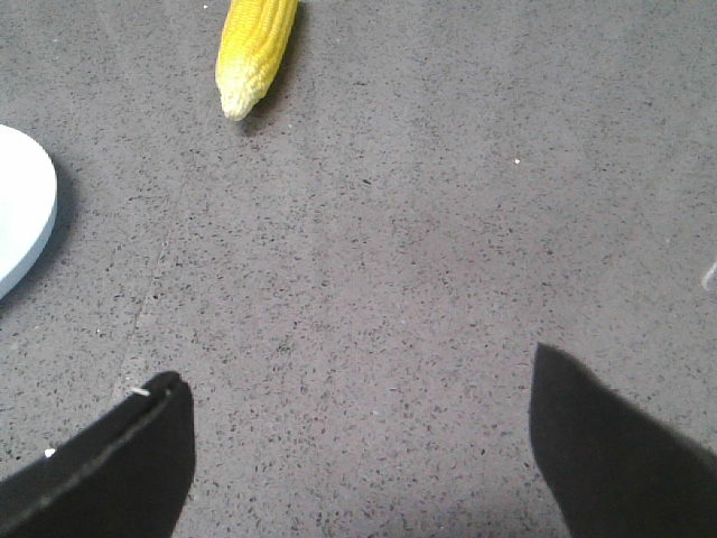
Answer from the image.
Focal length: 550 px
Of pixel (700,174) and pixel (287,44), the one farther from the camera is pixel (287,44).
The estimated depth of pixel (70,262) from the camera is 334 mm.
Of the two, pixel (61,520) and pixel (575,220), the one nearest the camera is pixel (61,520).
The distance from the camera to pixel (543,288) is 319 mm.
